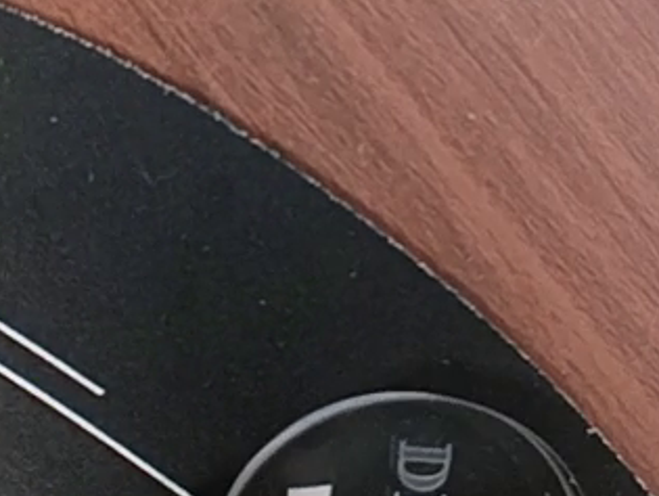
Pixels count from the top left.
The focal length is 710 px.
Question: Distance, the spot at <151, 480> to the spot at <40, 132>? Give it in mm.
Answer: 57

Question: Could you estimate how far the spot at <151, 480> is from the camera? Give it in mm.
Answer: 105

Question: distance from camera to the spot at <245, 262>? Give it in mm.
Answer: 110

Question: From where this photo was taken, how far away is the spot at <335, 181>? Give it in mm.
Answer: 116

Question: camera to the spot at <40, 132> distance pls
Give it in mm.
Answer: 109

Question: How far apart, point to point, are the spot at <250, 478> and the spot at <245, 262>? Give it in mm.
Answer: 33

